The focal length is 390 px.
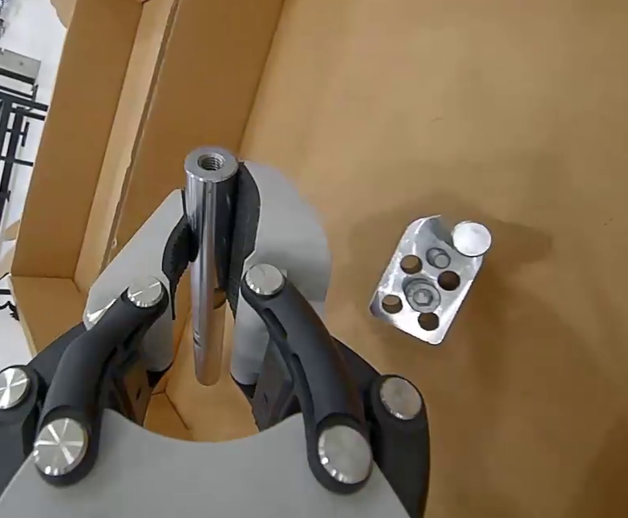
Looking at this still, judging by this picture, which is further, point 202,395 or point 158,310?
point 202,395

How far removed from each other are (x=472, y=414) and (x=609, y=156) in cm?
9.1

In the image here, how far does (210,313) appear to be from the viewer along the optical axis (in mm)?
130

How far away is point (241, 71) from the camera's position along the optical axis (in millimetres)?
208

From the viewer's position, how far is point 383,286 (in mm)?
149

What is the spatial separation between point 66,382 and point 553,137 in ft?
0.488

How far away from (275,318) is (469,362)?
0.299 ft

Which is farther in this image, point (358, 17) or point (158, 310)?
point (358, 17)

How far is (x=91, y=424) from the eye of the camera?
0.201 feet

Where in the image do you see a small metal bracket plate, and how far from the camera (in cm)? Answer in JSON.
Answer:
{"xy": [431, 278], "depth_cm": 14.2}

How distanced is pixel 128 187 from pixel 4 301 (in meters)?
0.218

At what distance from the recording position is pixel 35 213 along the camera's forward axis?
338 mm

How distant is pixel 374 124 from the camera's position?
0.171 meters

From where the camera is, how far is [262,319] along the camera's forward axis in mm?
86

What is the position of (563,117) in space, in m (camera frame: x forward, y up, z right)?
(0.128, 0.045, 0.080)

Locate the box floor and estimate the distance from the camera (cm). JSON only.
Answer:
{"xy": [528, 55], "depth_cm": 13.3}

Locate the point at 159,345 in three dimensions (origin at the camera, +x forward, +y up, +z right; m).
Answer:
(0.087, -0.019, -0.034)

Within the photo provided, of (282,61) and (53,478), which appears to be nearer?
(53,478)

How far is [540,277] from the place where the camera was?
0.443 ft
